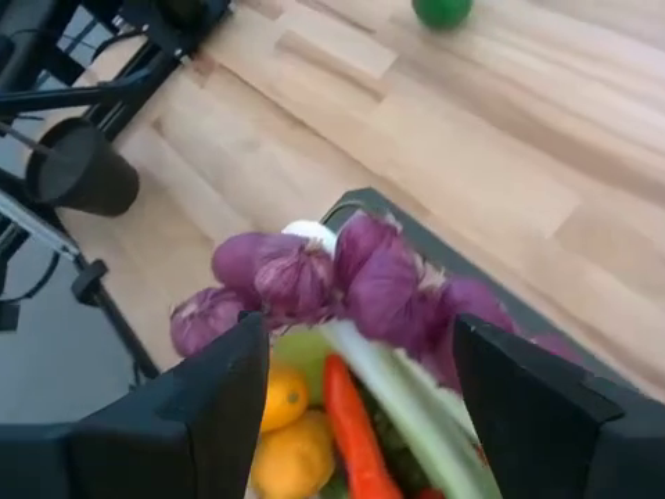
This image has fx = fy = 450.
### Find the depth of pixel [438, 197]. In m, please.
Looks like 0.463 meters.

### Which is farther away in this picture, pixel [466, 259] or pixel [326, 65]?
Pixel [326, 65], by depth.

### What's the distance from my viewpoint to pixel [281, 137] in m?
About 0.564 meters.

### Compare the depth of pixel [582, 160] and pixel [45, 273]; which is closer to the camera?
Pixel [582, 160].

### camera to pixel [586, 395] distance pls
In m, please.
Looks like 0.065 meters.

### Q: distance between pixel [45, 273] and pixel [586, 395] in m?
Best guess: 0.739 meters.

